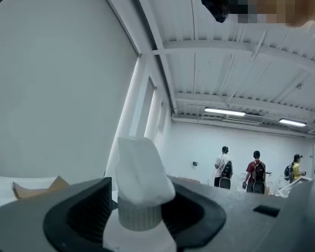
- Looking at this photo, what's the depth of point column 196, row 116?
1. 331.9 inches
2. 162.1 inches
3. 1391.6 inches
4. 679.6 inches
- 2.
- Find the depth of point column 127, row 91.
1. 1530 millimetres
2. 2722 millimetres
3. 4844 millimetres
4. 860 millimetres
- 1.
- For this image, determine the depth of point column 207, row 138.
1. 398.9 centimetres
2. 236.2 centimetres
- 1.
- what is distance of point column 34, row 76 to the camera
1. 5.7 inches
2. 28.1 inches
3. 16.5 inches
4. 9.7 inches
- 3.
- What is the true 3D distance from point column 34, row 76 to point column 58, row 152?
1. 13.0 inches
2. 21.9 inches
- 2.
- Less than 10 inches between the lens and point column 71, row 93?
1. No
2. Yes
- 1.
